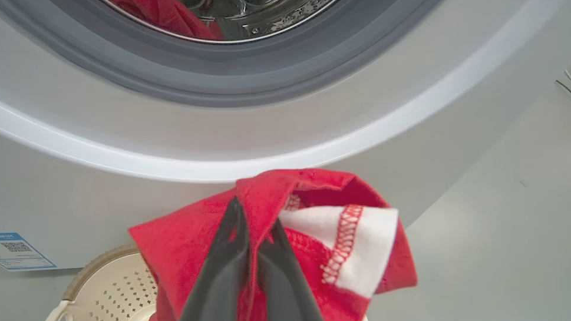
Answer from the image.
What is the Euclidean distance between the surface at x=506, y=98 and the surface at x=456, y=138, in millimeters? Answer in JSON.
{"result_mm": 55}
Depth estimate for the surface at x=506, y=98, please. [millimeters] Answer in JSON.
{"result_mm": 273}
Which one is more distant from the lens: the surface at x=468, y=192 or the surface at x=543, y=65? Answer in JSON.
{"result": "surface at x=468, y=192"}
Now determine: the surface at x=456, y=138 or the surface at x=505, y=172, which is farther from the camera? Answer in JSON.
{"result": "surface at x=505, y=172"}
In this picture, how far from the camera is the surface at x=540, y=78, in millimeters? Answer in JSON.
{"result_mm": 261}
